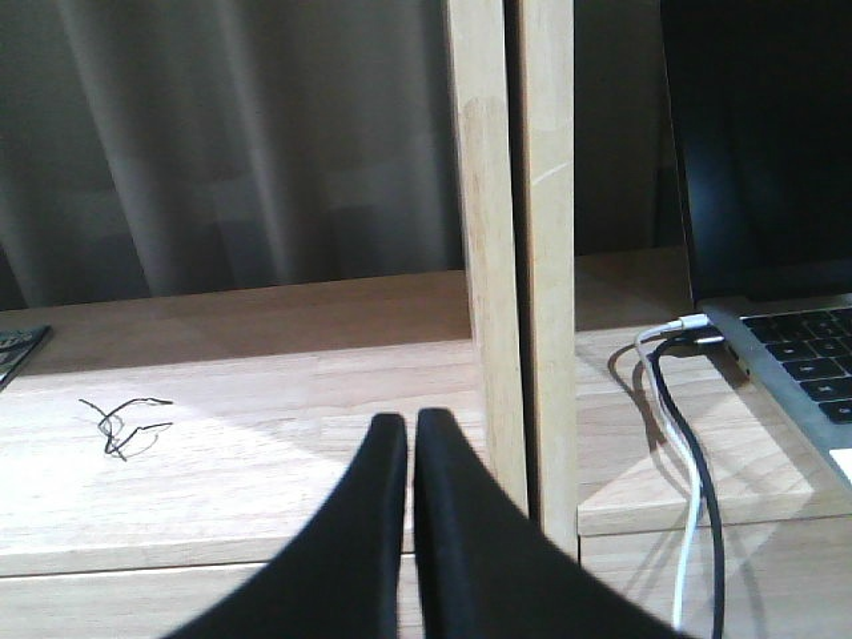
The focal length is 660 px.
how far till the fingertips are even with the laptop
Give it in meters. ~0.372 m
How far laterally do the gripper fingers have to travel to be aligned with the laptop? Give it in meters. 0.244 m right
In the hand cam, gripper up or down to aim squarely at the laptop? up
